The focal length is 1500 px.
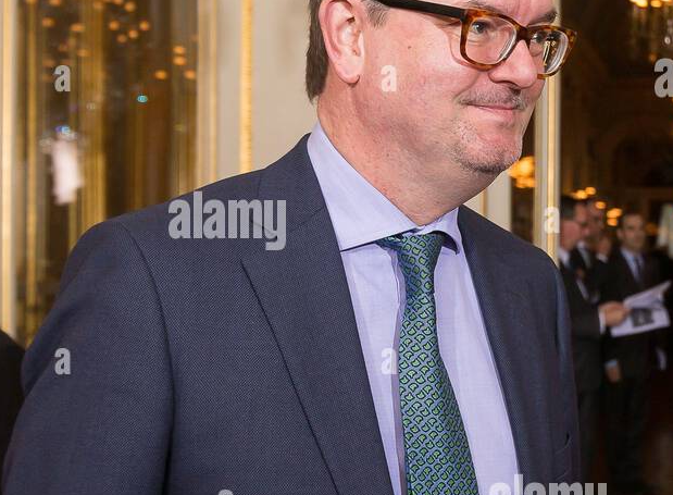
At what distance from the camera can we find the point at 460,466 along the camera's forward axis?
60.9 inches

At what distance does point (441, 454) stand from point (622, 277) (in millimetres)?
7657

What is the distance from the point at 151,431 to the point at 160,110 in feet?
15.1

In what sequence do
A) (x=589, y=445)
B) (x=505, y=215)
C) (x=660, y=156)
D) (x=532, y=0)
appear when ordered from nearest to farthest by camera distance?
(x=532, y=0) → (x=505, y=215) → (x=589, y=445) → (x=660, y=156)

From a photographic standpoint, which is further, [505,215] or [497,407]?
[505,215]

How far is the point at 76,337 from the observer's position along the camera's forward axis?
1.47m

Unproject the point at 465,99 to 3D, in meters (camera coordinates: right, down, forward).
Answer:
(0.13, -0.15, 1.58)

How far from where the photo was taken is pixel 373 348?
1588 mm

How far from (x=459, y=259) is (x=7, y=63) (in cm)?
461

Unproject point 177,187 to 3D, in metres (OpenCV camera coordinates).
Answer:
(-0.63, -0.24, 5.90)

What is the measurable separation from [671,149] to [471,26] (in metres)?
29.7

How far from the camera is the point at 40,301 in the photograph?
20.0 feet

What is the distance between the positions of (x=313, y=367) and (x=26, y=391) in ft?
1.13

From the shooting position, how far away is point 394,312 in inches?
63.3

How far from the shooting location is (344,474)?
145 cm

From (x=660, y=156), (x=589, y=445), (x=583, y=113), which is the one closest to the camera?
(x=589, y=445)

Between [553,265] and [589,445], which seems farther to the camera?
[589,445]

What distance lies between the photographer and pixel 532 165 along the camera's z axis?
579cm

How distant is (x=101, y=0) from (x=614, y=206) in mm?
24061

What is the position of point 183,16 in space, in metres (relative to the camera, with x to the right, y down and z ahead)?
(-0.61, -0.91, 5.92)

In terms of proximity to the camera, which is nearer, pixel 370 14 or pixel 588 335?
pixel 370 14

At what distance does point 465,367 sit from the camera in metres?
1.67

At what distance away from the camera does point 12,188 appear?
606 centimetres
